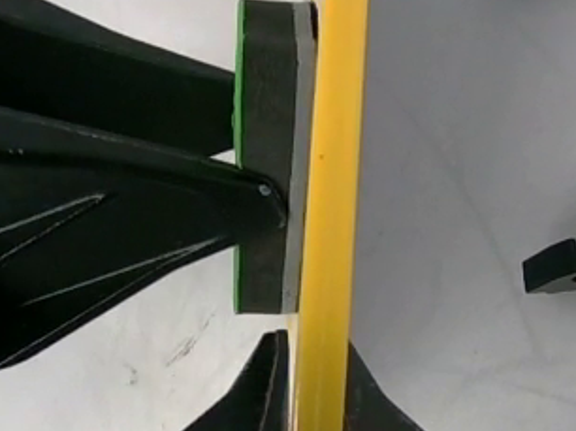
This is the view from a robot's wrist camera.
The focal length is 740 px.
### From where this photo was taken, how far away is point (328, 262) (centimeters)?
Depth: 9.1 centimeters.

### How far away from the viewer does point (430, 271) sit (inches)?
Its depth is about 12.8 inches.

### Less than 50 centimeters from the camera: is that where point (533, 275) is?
yes

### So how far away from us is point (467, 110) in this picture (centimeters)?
Close to 33.4 centimeters.

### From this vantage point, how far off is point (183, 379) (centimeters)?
That's 40.5 centimeters.

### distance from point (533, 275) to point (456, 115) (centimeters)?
Around 9.4 centimeters.

